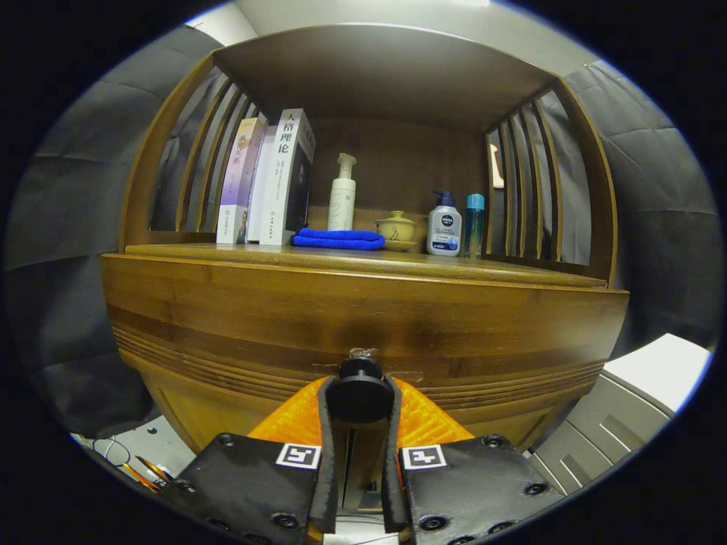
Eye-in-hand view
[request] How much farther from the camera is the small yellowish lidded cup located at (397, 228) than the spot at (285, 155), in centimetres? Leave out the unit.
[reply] 9.9
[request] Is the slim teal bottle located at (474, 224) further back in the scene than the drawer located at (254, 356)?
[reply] yes
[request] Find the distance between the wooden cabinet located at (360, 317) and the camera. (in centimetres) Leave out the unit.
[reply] 17.6
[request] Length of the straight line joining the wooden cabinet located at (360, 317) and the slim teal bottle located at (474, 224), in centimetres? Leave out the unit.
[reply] 35.8
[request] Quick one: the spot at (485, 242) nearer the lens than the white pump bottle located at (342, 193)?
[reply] no
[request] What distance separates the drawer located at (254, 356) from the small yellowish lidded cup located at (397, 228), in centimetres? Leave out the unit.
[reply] 32.9
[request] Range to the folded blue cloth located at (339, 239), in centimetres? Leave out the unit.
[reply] 35.6
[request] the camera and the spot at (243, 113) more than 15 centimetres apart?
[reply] yes
